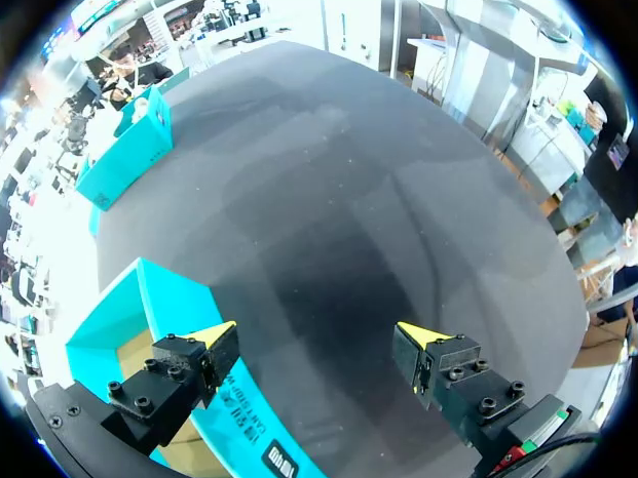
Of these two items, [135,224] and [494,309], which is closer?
[494,309]

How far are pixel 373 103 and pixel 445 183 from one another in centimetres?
26.6

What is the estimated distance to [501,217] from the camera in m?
0.298

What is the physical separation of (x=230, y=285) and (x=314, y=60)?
2.551 ft

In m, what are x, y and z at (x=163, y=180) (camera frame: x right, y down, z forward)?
(-0.363, -0.141, 0.403)

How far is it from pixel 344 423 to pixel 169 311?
0.252 m

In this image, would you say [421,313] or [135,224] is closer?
[421,313]

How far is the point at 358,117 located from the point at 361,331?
0.415 meters

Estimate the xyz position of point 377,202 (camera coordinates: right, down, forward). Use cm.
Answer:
(9.1, -5.7, 32.6)

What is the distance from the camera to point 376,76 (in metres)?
0.500

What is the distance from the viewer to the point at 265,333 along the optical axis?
26.3cm

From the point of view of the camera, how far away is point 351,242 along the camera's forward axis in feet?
0.998

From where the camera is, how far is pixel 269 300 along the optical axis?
0.281 m

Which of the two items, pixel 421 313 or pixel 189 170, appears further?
pixel 189 170

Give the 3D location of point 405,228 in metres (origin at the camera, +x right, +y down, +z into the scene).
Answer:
(0.128, -0.016, 0.306)

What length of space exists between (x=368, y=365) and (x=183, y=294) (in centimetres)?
24.4

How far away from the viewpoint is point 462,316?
0.247 meters

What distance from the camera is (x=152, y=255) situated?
1.070 feet

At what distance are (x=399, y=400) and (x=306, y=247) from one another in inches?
9.92

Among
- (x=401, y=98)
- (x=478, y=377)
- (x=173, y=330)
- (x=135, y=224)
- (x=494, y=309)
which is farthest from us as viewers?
(x=401, y=98)

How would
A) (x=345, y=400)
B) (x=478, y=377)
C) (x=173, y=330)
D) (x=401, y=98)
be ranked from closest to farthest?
(x=478, y=377)
(x=173, y=330)
(x=345, y=400)
(x=401, y=98)

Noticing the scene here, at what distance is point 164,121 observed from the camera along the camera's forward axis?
1.498ft

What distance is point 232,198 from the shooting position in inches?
13.94
